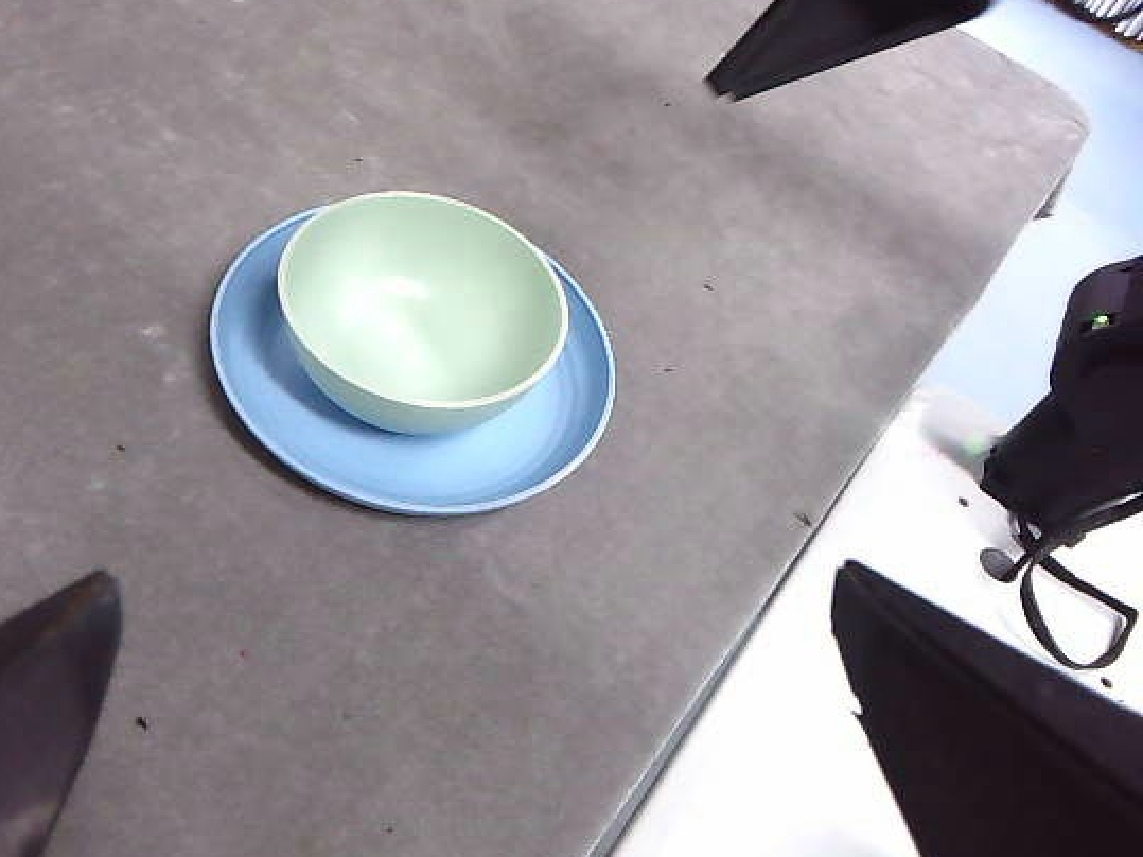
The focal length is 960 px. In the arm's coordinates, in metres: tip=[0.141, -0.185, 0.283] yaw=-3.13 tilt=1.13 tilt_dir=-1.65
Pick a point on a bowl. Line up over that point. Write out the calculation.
Bowl: pixel (416, 306)
Going straight down, the gripper lands: below the image
Gap right in the image: about 0.012 m
Gap up in the image: about 0.311 m
Image right, in the arm's axes = (cos(yaw), sin(yaw)) = (cos(-3.13), sin(-3.13)) = (-1.000, -0.012)
Image up, in the arm's axes = (-sin(yaw), cos(yaw)) = (0.012, -1.000)
Move = gap right * image right + gap up * image up = 0.012 * (-1.000, -0.012) + 0.311 * (0.012, -1.000) = (-0.008, -0.311) m
Goal = tip + move = (0.141, -0.185) + (-0.008, -0.311) = (0.133, -0.496) m
Length of the move = sqrt((-0.008)^2 + (-0.311)^2) = 0.311 m
Lined up before the move (within 0.02 m)? 0.311 >= 0.02, so no
